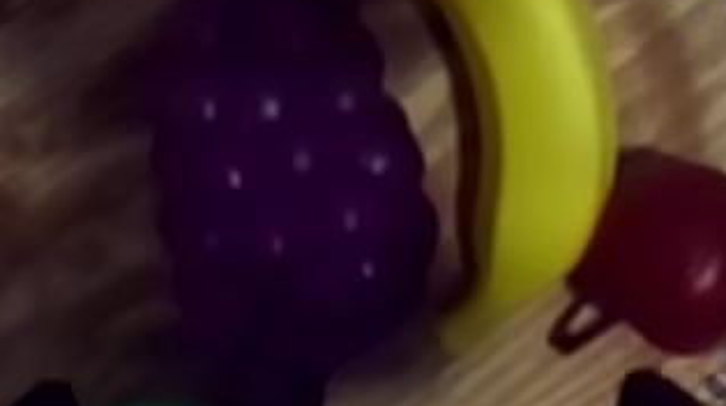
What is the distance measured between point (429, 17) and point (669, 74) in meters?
0.073

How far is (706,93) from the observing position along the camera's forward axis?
0.246m

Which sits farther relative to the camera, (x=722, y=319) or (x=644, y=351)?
(x=644, y=351)

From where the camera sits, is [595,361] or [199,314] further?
[595,361]

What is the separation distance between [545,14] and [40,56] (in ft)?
0.462

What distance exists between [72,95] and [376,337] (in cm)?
11.1

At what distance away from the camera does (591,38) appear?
0.704 ft

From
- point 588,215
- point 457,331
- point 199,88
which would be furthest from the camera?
point 457,331

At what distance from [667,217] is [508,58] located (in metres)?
0.059

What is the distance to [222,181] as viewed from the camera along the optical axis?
0.203 meters

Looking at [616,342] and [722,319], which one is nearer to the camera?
[722,319]

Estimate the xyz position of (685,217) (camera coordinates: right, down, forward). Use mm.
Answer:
(83, 4, 219)

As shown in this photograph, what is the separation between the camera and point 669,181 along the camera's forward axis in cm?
22.6

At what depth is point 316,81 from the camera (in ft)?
0.663

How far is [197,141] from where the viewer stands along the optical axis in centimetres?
20.2

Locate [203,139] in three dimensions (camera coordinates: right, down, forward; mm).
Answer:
(-36, -14, 202)

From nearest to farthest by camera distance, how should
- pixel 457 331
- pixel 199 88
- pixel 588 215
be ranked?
pixel 199 88 < pixel 588 215 < pixel 457 331

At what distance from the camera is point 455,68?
0.790 ft

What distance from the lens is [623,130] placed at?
0.826 feet

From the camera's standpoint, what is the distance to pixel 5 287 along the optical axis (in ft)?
0.826

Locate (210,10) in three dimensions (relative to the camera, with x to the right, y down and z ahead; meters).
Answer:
(-0.035, -0.045, 0.202)

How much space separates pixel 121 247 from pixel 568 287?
13.0 centimetres
